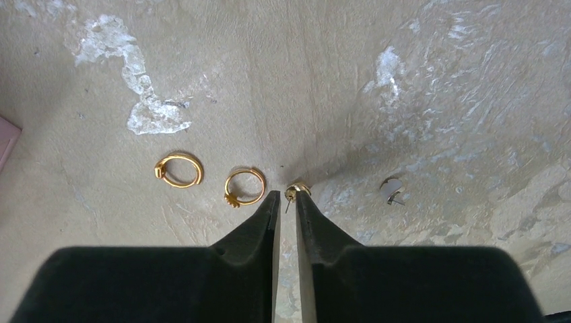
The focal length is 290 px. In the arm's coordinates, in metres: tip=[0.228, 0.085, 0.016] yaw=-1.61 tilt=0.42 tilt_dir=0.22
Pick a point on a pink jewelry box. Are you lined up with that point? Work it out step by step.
Pink jewelry box: pixel (11, 131)
Going straight down, the gripper lands at: (290, 184)
Offset right in the image ≈ -0.146 m
Offset up in the image ≈ 0.029 m
Image right, in the arm's axes = (cos(yaw), sin(yaw)) = (cos(-1.61), sin(-1.61)) = (-0.039, -0.999)
Image up, in the arm's axes = (-sin(yaw), cos(yaw)) = (0.999, -0.039)
Move = offset right · image right + offset up · image up = -0.146 · (-0.039, -0.999) + 0.029 · (0.999, -0.039) = (0.035, 0.145) m
Goal = tip + move = (0.228, 0.085) + (0.035, 0.145) = (0.263, 0.230) m
Length of the move = √(0.035² + 0.145²) = 0.149 m
Lined up (within 0.02 m)? 0.149 ≥ 0.02, so no
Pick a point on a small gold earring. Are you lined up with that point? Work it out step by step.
Small gold earring: pixel (234, 202)
Going straight down, the gripper lands at: (290, 184)
Offset right in the image ≈ -0.032 m
Offset up in the image ≈ -0.012 m
Image right, in the arm's axes = (cos(yaw), sin(yaw)) = (cos(-1.61), sin(-1.61)) = (-0.039, -0.999)
Image up, in the arm's axes = (-sin(yaw), cos(yaw)) = (0.999, -0.039)
Move = offset right · image right + offset up · image up = -0.032 · (-0.039, -0.999) + (-0.012) · (0.999, -0.039) = (-0.011, 0.032) m
Goal = tip + move = (0.228, 0.085) + (-0.011, 0.032) = (0.217, 0.117) m
Length of the move = √((-0.011)² + 0.032²) = 0.034 m
Lined up (within 0.02 m)? 0.034 ≥ 0.02, so no
